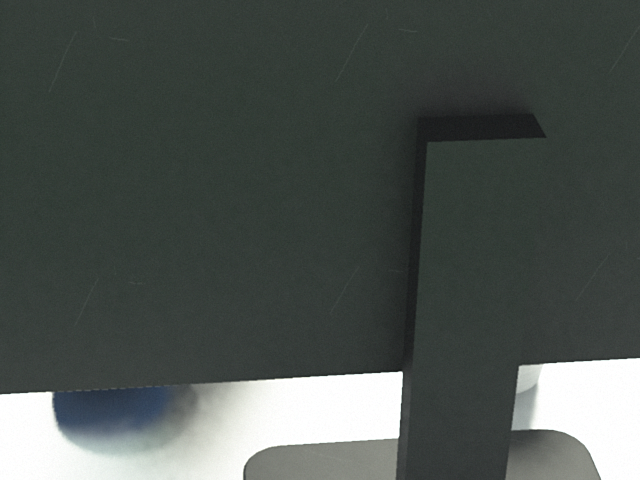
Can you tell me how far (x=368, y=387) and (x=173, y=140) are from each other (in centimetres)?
33.5

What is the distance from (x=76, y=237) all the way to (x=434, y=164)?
0.174 m

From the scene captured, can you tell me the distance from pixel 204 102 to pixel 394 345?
0.171m

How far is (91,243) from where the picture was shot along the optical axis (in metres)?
0.610

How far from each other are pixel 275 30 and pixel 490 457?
0.261m

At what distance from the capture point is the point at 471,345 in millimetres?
634

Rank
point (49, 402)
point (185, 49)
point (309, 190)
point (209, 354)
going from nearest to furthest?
point (185, 49) → point (309, 190) → point (209, 354) → point (49, 402)

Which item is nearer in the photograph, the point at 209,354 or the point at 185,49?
the point at 185,49

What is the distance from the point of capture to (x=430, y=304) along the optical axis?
0.618 meters

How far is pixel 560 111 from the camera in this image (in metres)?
0.600

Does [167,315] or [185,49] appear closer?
[185,49]

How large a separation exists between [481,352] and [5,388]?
0.795 ft

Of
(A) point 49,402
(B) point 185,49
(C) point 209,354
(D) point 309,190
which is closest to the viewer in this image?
(B) point 185,49

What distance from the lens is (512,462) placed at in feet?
2.597

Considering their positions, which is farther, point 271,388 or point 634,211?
point 271,388

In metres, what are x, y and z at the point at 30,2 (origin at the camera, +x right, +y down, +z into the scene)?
(-0.124, -0.102, 0.544)

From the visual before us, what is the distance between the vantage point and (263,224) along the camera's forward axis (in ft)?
2.016

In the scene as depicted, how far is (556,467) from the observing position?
78.8 cm

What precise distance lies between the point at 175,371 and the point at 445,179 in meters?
0.178

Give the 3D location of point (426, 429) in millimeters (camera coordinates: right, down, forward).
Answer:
(55, 98, 660)

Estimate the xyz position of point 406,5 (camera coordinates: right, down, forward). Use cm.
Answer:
(3.8, -10.4, 56.3)

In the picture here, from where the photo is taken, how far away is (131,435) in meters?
0.823

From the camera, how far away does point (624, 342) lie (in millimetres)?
678
